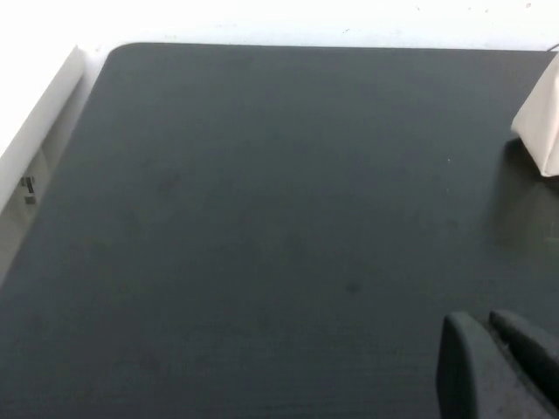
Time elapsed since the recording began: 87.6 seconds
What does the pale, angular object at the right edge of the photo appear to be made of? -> Possibly fabric or paper
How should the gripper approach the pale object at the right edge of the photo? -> Gently, with a light grip
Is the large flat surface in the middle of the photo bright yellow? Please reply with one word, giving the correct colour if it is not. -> Black
How much distance separates the camera from the spot at (319,200)? Measure in inches. -> 14.1 in
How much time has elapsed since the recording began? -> 87.6 seconds
